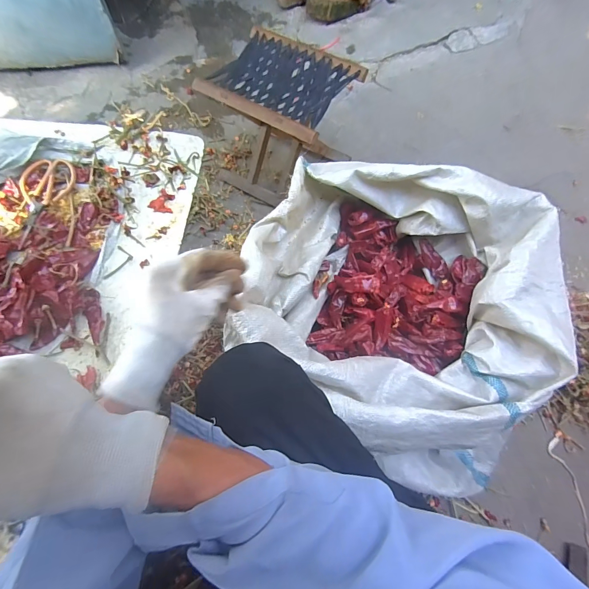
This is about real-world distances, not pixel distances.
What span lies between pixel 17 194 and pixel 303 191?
504 mm

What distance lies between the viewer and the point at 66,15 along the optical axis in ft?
3.327

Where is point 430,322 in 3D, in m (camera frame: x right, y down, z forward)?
(0.252, 0.051, 0.608)

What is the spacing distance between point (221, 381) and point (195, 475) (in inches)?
3.72

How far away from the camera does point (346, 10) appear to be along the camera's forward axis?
123.7 cm

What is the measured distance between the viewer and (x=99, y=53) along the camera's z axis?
1.128 meters

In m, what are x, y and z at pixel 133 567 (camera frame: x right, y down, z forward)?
(-0.127, 0.216, 0.260)

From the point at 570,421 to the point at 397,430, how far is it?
540 mm

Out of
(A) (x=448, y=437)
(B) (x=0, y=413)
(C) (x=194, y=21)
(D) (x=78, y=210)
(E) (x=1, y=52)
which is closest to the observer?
(B) (x=0, y=413)

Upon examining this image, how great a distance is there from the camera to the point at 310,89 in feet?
2.448

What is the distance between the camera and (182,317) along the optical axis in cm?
28.9

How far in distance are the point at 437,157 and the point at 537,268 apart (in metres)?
0.686

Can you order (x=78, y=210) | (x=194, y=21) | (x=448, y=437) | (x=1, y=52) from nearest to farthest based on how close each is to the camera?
(x=448, y=437), (x=78, y=210), (x=1, y=52), (x=194, y=21)

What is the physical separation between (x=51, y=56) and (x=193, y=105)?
49.7 cm

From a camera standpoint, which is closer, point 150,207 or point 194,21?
point 150,207

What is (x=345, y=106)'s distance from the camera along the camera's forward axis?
1.131 meters

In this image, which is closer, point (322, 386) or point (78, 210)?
point (322, 386)

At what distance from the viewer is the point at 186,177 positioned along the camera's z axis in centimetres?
63.9

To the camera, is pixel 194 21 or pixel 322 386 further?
pixel 194 21

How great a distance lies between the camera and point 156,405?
0.954 feet

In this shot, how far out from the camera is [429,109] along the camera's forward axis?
1.183 m

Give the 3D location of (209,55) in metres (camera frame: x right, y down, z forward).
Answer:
(-0.321, -0.897, 1.234)

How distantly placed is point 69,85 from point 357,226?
3.863 feet
